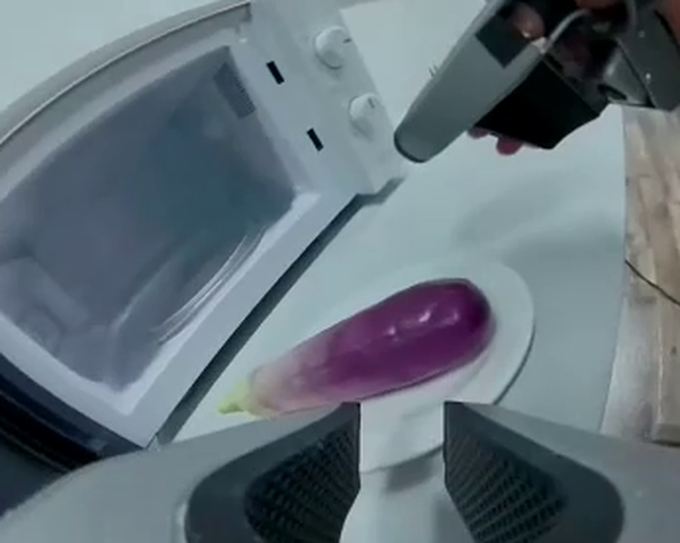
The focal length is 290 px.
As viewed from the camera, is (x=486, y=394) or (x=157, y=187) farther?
(x=157, y=187)

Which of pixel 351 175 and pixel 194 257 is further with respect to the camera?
pixel 194 257

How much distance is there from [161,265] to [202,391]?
28.1 cm

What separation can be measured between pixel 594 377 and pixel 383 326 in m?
0.110

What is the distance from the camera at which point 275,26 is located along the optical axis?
239 millimetres

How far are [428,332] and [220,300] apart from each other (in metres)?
0.206

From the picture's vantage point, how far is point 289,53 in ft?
0.842

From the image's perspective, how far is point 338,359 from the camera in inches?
6.11

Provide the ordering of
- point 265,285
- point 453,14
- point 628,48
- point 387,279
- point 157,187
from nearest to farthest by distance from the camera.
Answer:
point 628,48, point 387,279, point 265,285, point 157,187, point 453,14

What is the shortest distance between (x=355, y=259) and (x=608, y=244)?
0.725 feet

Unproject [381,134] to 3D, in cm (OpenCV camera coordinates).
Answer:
(4.4, -16.2, 32.7)

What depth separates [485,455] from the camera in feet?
0.257

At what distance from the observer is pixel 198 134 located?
1.220ft

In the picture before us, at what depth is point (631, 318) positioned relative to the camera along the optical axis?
27.16 inches

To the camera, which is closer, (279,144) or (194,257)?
(279,144)

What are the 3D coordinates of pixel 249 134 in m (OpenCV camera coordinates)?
(-0.106, -0.151, 0.320)

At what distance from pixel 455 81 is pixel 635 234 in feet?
4.527

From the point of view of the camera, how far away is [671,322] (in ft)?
1.927

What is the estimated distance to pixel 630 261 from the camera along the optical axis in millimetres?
798

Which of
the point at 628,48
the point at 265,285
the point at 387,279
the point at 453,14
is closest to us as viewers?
the point at 628,48

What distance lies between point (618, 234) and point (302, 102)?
31.3 centimetres

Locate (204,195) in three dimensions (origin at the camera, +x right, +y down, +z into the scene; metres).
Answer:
(-0.219, -0.118, 0.467)

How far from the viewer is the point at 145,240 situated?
0.459 metres
